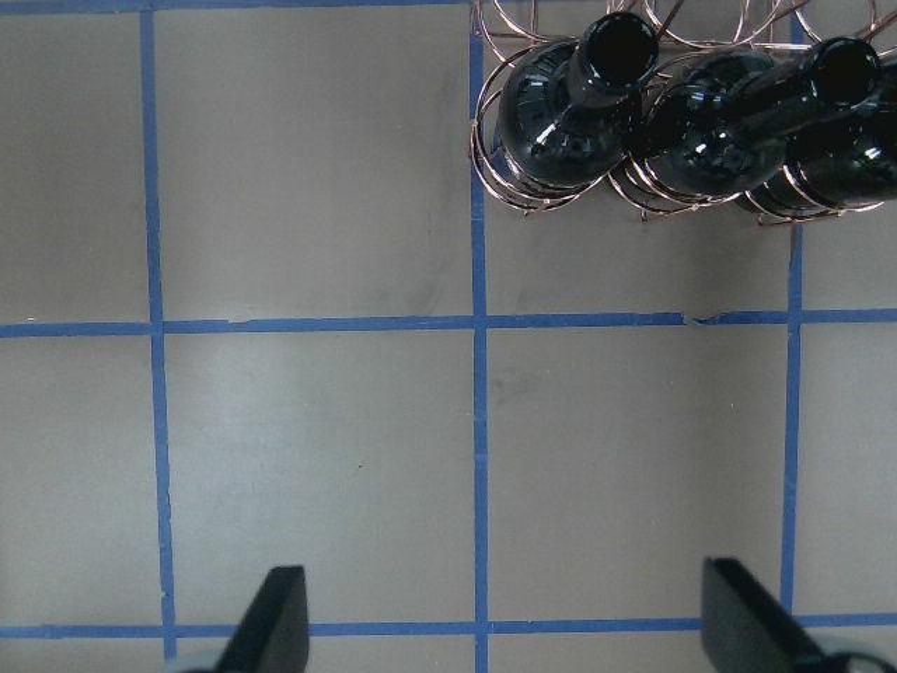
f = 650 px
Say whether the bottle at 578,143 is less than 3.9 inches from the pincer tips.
Nope
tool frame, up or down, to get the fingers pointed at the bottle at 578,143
Up
